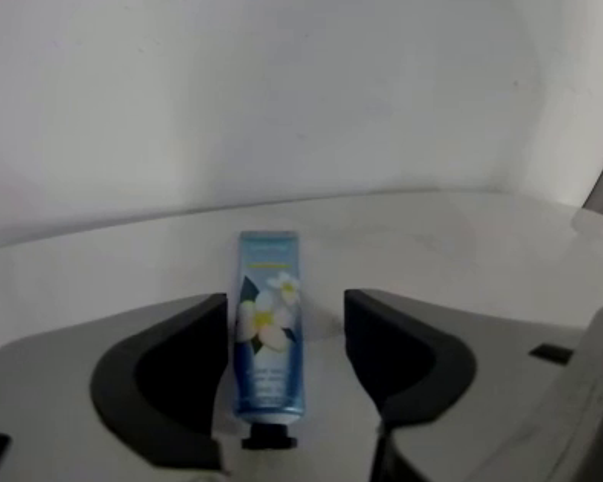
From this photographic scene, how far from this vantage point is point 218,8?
0.248 ft

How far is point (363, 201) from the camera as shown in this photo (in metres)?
0.182

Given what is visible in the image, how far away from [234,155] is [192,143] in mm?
29

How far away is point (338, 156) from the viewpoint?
16.1 centimetres

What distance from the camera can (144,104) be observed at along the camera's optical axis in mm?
98

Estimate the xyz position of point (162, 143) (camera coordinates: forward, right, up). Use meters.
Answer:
(0.117, -0.085, 0.058)

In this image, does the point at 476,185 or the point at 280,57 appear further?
the point at 476,185

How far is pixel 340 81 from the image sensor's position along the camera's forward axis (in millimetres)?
123

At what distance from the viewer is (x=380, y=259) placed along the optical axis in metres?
0.145

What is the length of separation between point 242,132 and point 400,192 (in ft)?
0.485

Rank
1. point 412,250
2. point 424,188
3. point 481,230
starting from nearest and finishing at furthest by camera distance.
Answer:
point 412,250
point 481,230
point 424,188

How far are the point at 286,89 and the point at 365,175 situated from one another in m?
0.093

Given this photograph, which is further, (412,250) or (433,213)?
(433,213)

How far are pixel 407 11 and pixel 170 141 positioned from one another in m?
0.181

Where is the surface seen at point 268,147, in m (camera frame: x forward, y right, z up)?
(0.141, -0.021, 0.061)

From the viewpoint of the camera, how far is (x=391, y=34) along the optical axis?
10.9cm

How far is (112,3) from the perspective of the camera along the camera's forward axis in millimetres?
53

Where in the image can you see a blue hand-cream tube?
(270, 323)
